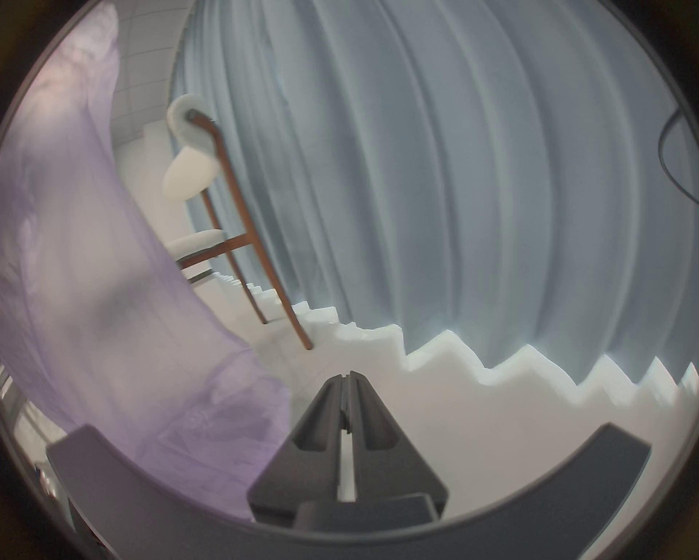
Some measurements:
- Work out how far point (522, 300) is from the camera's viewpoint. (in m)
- It's about 0.242 metres away.
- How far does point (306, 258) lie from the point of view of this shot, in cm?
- 65.9 centimetres from the camera.
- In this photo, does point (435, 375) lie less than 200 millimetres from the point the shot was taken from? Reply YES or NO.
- NO
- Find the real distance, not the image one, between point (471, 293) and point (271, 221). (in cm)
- Close to 67.6 centimetres.
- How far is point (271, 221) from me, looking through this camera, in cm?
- About 65.6 centimetres.
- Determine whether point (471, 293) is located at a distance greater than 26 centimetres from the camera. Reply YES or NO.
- YES
